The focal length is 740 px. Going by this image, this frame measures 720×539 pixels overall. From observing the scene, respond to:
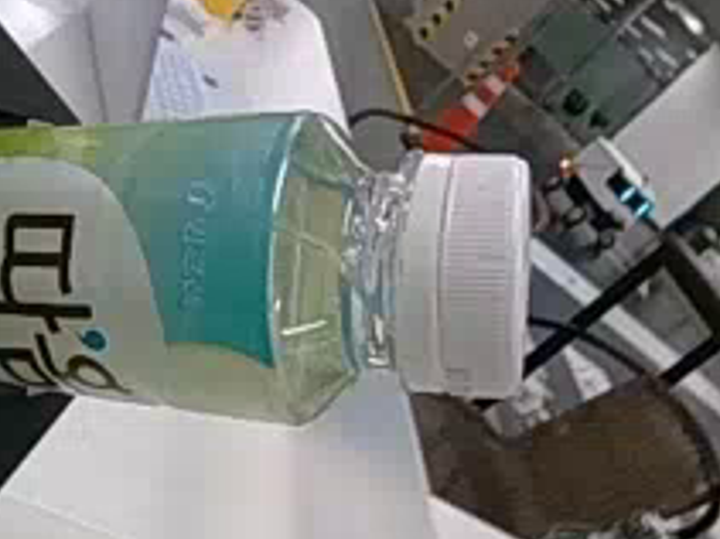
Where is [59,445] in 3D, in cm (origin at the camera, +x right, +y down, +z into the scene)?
(-13.0, 7.6, 32.5)

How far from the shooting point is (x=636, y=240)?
18.785ft

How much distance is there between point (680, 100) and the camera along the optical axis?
5609 millimetres

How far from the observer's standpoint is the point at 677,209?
18.626 ft

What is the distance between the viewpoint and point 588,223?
5.42 metres

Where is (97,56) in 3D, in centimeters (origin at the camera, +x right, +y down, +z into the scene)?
(-28.2, -23.0, 79.8)

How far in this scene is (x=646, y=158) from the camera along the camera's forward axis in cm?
572.8

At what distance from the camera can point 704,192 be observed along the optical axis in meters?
5.58

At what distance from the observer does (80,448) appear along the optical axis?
1.087 ft

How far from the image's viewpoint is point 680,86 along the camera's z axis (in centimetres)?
560.6

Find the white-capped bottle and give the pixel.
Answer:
(223, 267)
